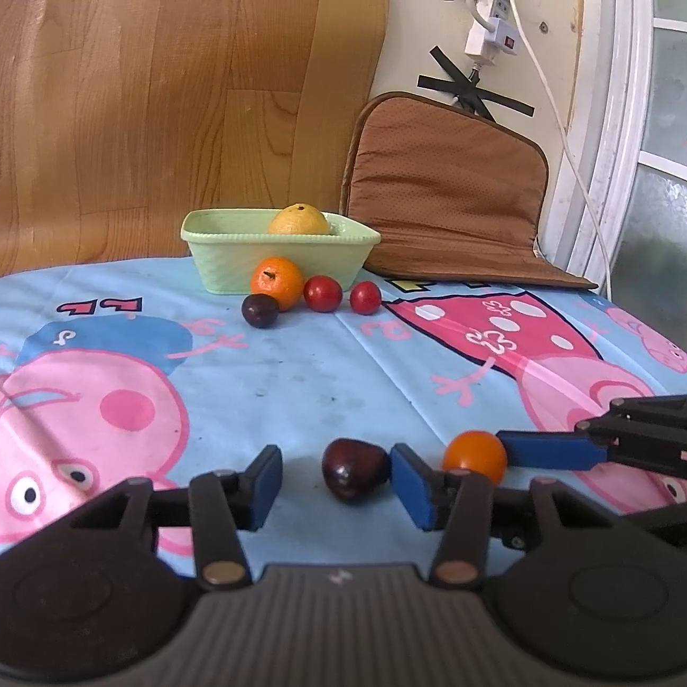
Q1. Suppose the tangerine at (276, 277) and the dark plum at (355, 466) traded spots. Would the tangerine at (276, 277) then be farther from the camera than the dark plum? Return JSON.
A1. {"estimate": "no"}

Q2. If this photo were placed immediately to the right of another photo, would the pale green basket at (229, 242) be closer to the join than to this photo's outer edge? Return JSON.
A2. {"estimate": "yes"}

Q3. If this photo were flipped top-to-bottom, on which side of centre would the pale green basket at (229, 242) be: right or left? Return JSON.
A3. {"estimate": "left"}

Q4. If you cut the picture in two and binned the half without the part of the brown cushion at (449, 187), which half, right or left, did you bin? Return JSON.
A4. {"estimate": "left"}

Q5. Adding atmospheric haze in post, where far objects fade toward gray, which of the dark plum or the tangerine at (276, 277) would fade more toward gray? Return JSON.
A5. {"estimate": "the tangerine"}

